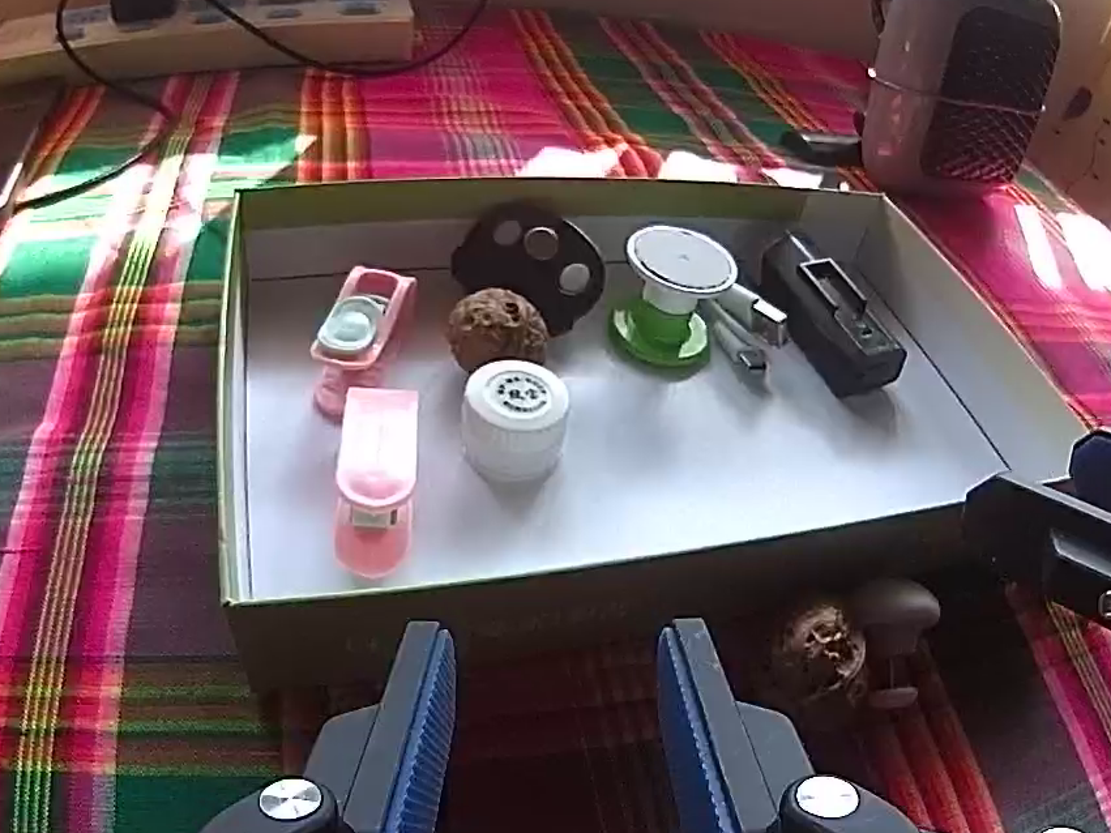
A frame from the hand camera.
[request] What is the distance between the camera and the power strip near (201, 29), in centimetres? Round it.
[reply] ~35 cm
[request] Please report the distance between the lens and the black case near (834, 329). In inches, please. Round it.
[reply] ~10 in
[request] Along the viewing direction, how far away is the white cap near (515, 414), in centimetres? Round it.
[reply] ~20 cm
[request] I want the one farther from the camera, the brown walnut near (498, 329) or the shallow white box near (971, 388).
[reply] The shallow white box
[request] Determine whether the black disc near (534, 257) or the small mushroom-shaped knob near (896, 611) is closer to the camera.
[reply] The small mushroom-shaped knob
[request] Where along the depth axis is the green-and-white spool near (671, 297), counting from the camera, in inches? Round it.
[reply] ~9 in
